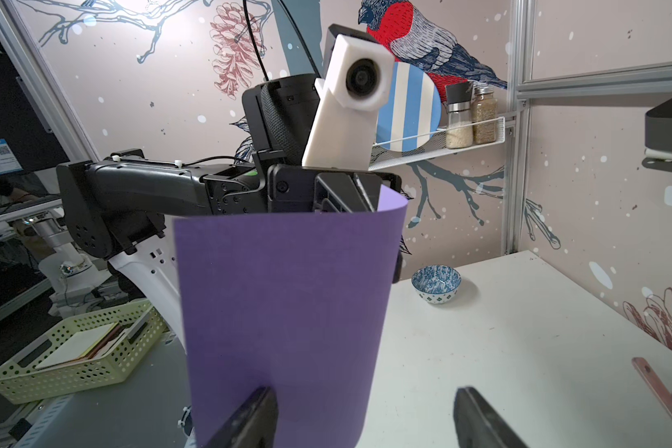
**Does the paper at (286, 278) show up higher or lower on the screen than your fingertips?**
Higher

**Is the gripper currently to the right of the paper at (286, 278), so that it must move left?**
Yes

